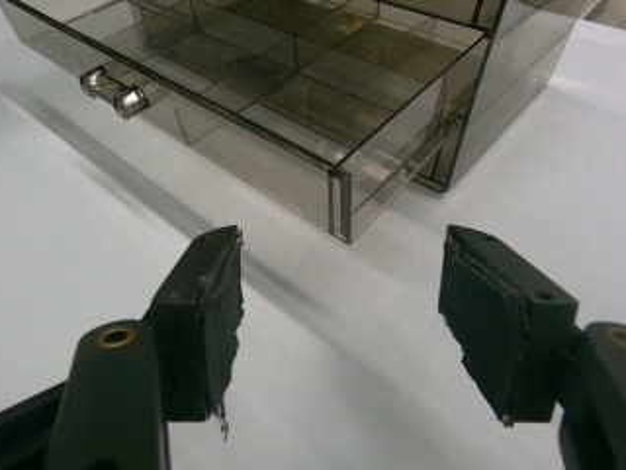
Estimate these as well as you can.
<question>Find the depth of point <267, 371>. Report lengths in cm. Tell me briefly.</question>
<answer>Seen from the camera, point <267, 371> lies at a depth of 14.1 centimeters.</answer>
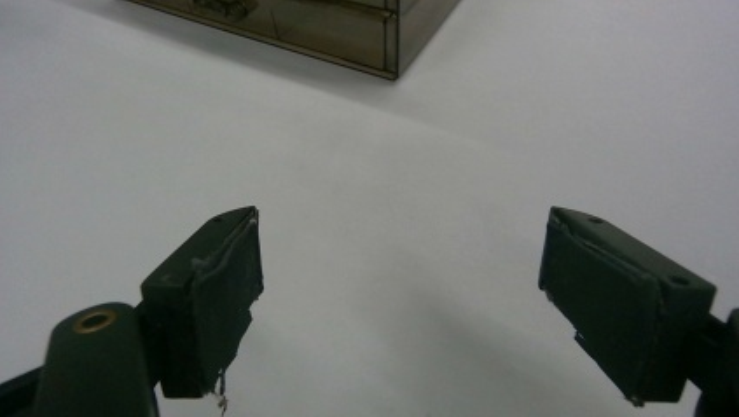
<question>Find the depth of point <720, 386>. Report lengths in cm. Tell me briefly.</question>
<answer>Seen from the camera, point <720, 386> lies at a depth of 6.0 centimeters.</answer>
